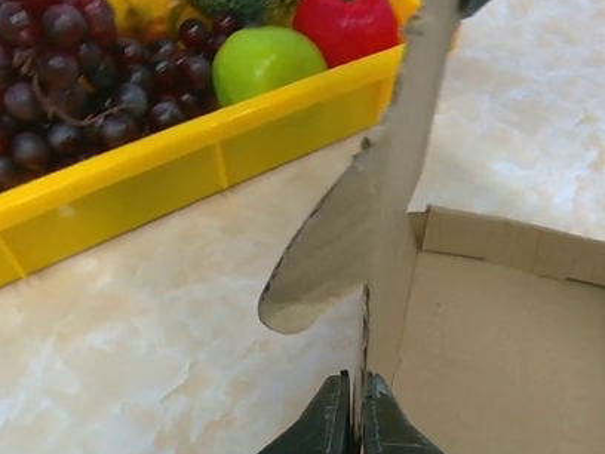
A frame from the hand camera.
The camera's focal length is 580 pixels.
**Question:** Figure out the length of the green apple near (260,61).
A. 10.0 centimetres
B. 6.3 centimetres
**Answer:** B

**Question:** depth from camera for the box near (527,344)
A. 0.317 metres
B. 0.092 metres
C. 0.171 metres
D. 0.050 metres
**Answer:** A

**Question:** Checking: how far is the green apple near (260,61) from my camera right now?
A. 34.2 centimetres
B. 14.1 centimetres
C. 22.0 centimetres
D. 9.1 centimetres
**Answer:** A

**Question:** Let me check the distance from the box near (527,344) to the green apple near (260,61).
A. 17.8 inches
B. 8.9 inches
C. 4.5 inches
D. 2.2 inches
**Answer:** B

